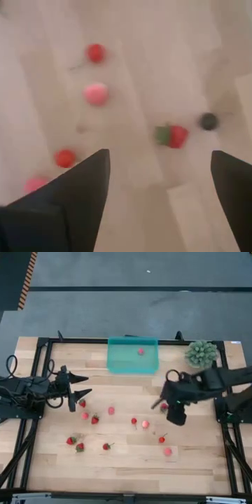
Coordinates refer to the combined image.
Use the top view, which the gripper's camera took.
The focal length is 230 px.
Checking: how far is the dark berry located at 209,120 from my camera right now? Reply in plain English.
Answer:
31.0 centimetres from the camera.
Determine whether the dark berry located at 209,120 is narrower than 5 centimetres. (Y/N)
Answer:
Y.
Compute the depth of the red strawberry located at 172,135 in camera coordinates. Reply in plain English.
Answer:
The depth is 30.2 centimetres.
